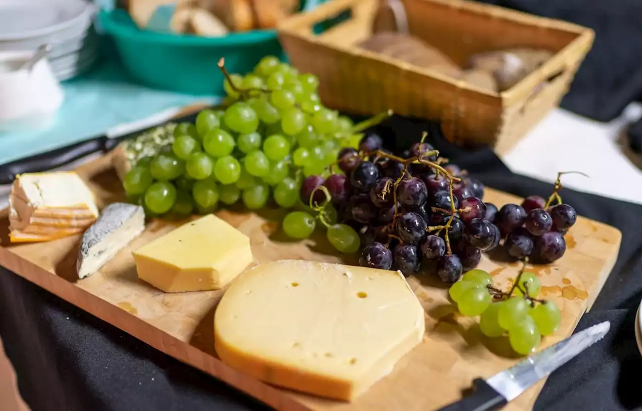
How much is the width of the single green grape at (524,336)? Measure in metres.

Around 0.021 metres.

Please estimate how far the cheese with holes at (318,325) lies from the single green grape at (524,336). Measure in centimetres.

Around 13.0 centimetres.

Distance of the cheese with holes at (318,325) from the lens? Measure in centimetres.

Around 52.9 centimetres.

